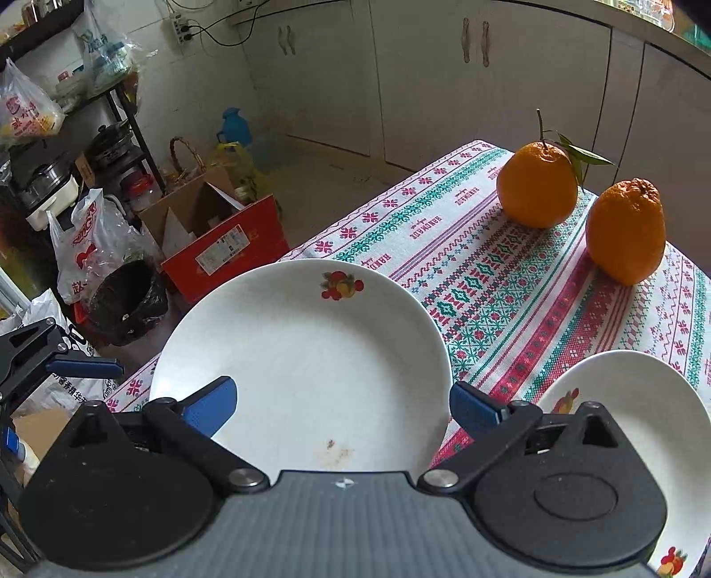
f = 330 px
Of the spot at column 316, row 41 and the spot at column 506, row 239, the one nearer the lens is the spot at column 506, row 239.
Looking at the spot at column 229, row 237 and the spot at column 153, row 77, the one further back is the spot at column 153, row 77.
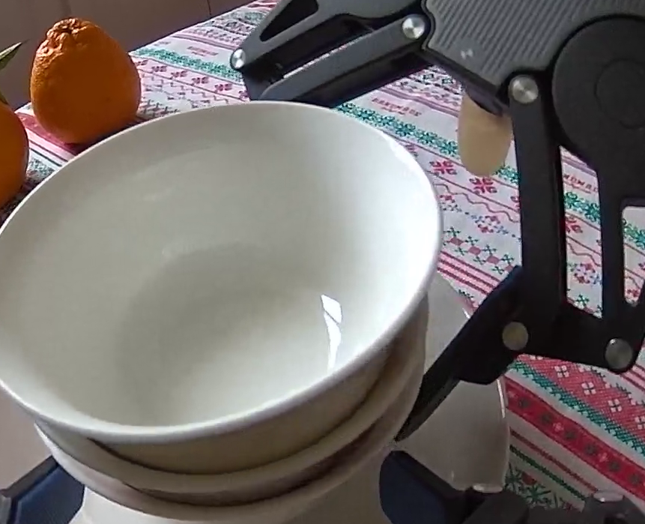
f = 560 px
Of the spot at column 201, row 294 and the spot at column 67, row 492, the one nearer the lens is the spot at column 67, row 492.
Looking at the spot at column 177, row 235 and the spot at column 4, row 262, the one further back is the spot at column 177, row 235.
